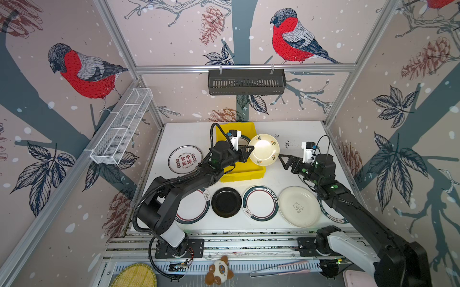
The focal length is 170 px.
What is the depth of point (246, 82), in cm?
108.7
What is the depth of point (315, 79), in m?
1.044
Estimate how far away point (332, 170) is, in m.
0.606
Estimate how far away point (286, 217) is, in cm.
82.8
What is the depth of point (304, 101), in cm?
117.6
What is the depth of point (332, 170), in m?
0.607
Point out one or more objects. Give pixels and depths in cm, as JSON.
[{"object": "large cream plate", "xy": [299, 205], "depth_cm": 86.3}, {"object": "black round plate", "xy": [226, 202], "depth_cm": 86.5}, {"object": "white plate green rim", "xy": [260, 203], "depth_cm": 86.5}, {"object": "black hanging wire basket", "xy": [228, 81], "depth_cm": 97.6}]
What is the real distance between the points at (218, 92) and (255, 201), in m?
0.604
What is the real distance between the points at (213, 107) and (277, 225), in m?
0.811
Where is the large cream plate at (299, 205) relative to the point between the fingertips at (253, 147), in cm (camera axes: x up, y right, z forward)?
-29.2, 23.2, 3.0
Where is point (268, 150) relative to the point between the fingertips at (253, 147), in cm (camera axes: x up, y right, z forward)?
-1.5, 7.4, 0.1
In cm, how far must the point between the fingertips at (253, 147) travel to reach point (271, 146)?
8.9
